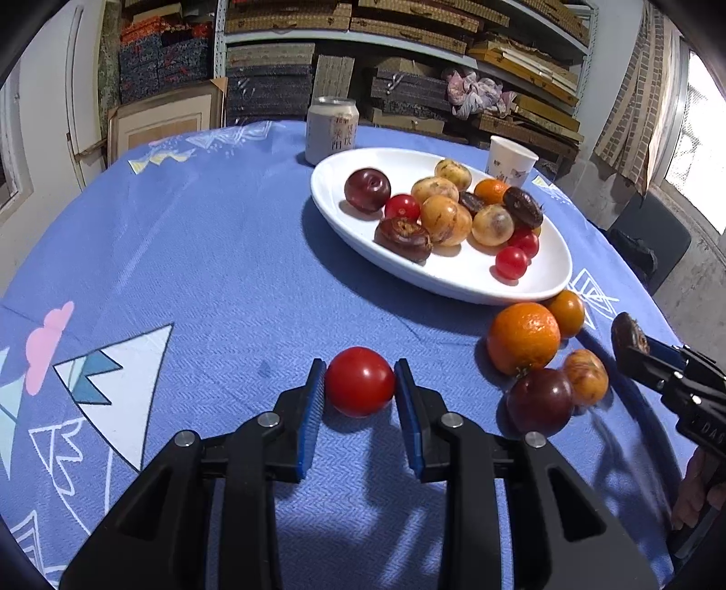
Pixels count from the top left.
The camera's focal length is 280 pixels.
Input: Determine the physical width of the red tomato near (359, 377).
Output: approximately 0.029 meters
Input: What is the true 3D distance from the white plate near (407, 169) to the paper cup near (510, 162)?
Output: approximately 0.141 meters
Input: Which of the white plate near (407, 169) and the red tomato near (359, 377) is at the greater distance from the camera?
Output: the white plate
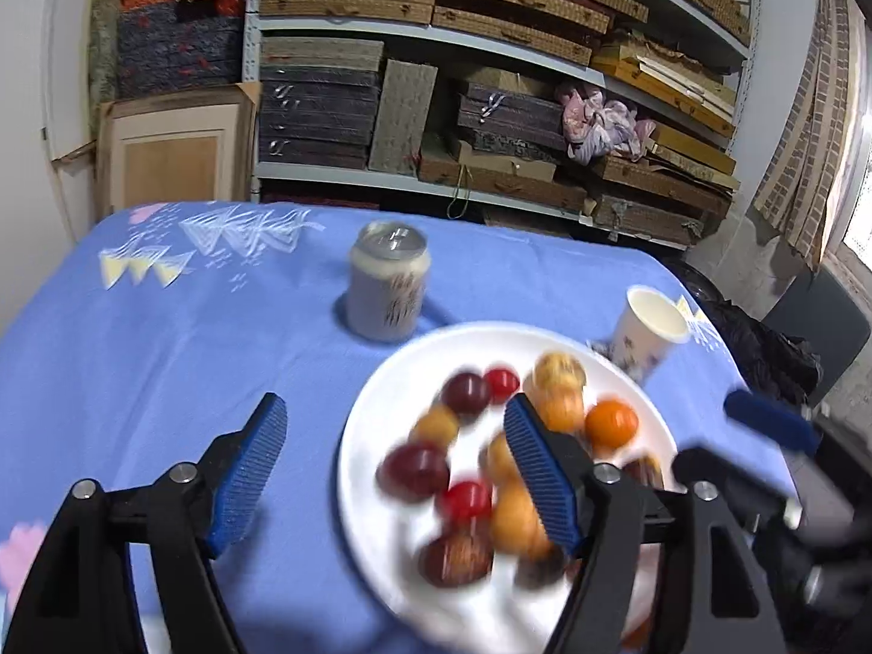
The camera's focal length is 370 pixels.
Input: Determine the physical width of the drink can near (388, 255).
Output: approximately 0.059 meters
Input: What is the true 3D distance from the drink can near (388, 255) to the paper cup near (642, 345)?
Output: approximately 0.231 meters
